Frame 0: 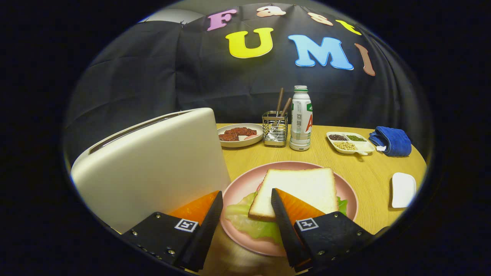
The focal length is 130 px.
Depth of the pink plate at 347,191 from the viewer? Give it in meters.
0.137

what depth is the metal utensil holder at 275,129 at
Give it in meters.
0.362

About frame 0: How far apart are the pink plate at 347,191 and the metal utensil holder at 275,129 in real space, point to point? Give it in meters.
0.272

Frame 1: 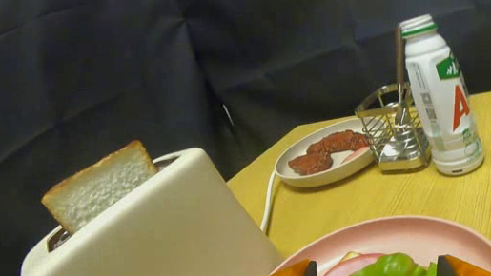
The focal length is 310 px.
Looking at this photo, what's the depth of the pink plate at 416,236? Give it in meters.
0.217

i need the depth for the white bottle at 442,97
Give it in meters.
0.256

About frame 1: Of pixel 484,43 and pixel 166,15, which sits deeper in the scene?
pixel 166,15

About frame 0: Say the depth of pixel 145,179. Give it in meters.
0.075

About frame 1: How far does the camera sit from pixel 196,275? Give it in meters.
0.225

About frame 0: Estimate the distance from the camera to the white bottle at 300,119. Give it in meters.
0.297

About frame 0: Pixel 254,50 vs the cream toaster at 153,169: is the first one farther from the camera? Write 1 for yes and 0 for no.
1

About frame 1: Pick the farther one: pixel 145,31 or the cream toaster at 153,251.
pixel 145,31

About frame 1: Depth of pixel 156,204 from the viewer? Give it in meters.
0.223

